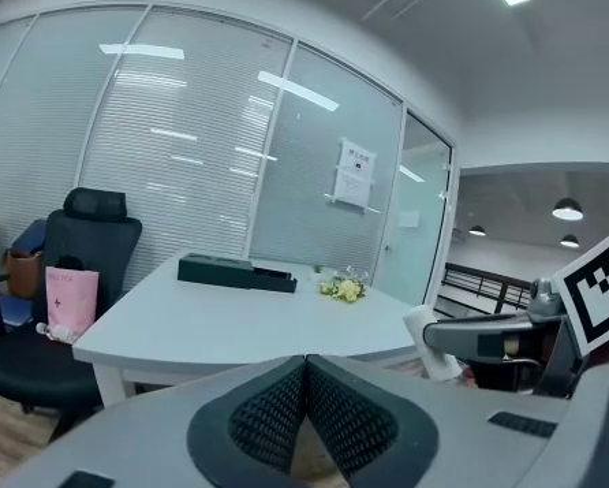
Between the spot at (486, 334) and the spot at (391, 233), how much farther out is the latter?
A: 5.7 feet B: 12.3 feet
A
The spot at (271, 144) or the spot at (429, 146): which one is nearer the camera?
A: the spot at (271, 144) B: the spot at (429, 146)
A
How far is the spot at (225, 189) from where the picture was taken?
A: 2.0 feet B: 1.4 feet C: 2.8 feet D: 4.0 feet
D
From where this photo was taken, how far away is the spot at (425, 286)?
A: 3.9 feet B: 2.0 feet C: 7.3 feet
C
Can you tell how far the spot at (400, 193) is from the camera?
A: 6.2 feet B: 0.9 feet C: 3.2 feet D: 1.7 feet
A
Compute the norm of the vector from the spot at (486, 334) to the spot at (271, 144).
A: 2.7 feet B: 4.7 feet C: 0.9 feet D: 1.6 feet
B
